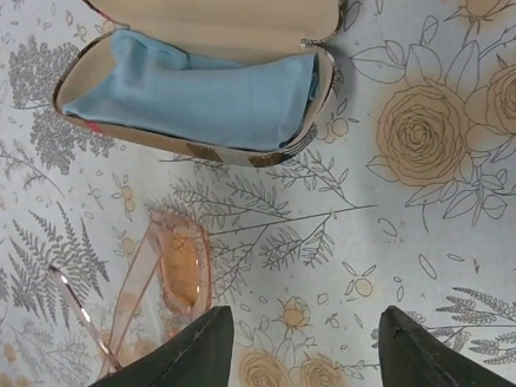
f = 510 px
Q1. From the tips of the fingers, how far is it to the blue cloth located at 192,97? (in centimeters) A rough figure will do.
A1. 13 cm

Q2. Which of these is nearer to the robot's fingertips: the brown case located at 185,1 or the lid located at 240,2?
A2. The lid

